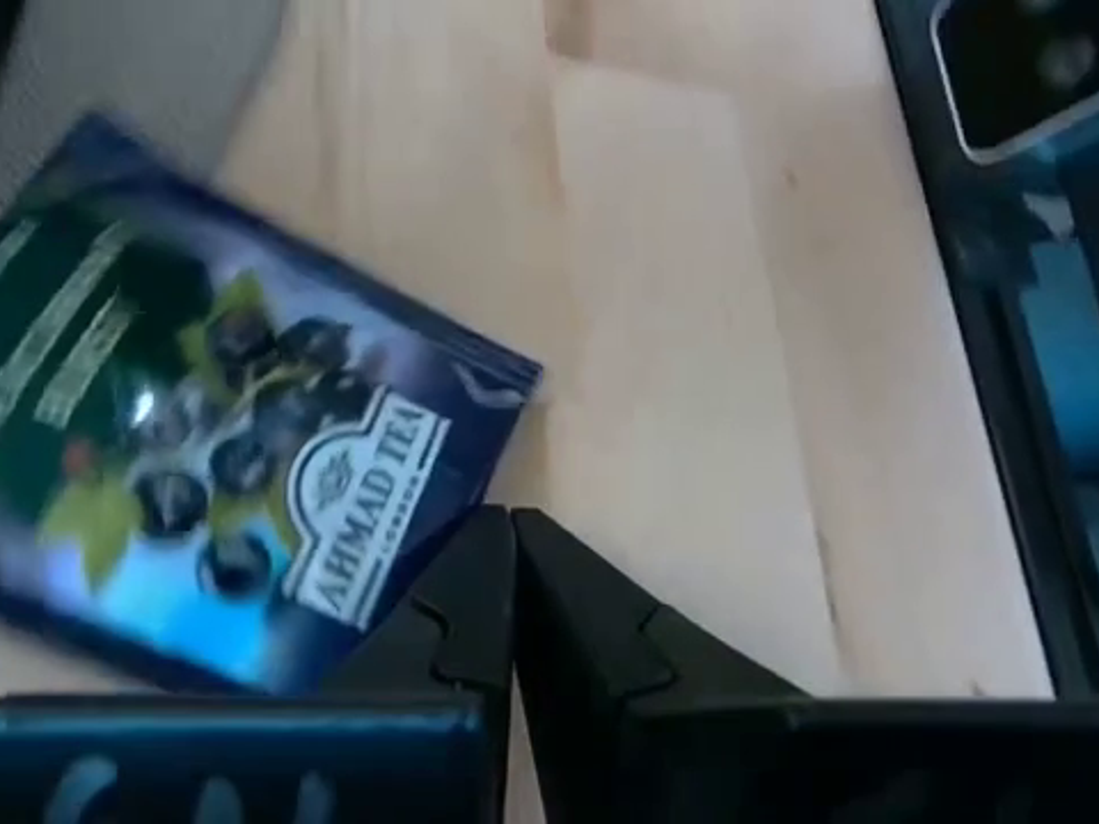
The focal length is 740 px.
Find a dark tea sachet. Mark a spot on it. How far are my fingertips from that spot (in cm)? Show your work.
Where the fingertips would meet: at (520, 549), depth ~ 11.0 cm
Dark tea sachet: at (168, 442), depth ~ 9.5 cm
Ahead = object depth - fingertip depth = 9.5 - 11.0 = -1.5 cm
Right of the fingertips ~ -4.6 cm
Down from the fingertips ~ -1.6 cm
Distance = sqrt(ahead**2 + right**2 + down**2) = sqrt((-1.5)**2 + (-4.6)**2 + (-1.6)**2) = 5.1 cm
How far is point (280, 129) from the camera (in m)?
0.118
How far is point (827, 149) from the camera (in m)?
0.153
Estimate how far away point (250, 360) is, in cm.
10.1
